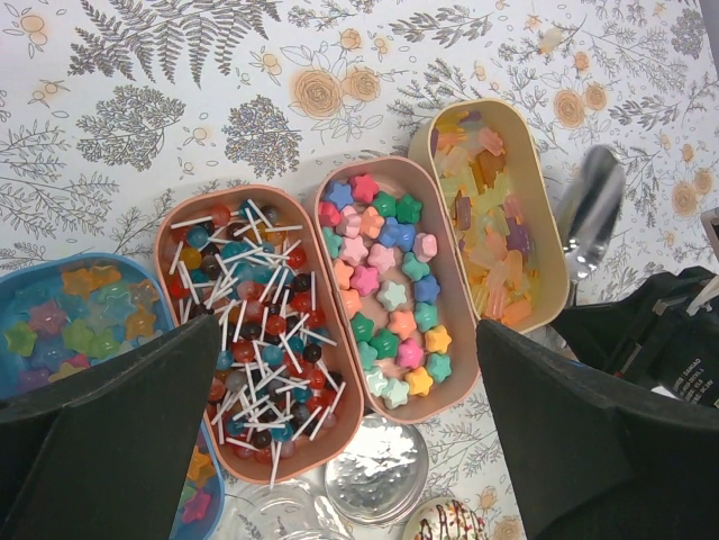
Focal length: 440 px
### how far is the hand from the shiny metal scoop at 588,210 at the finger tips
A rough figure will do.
About 31 cm.

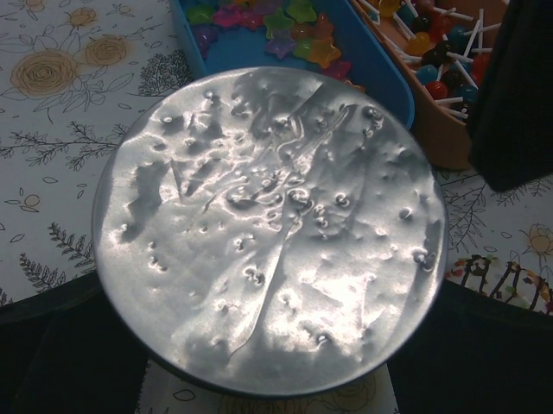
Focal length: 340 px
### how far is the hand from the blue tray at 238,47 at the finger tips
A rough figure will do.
About 16 cm.

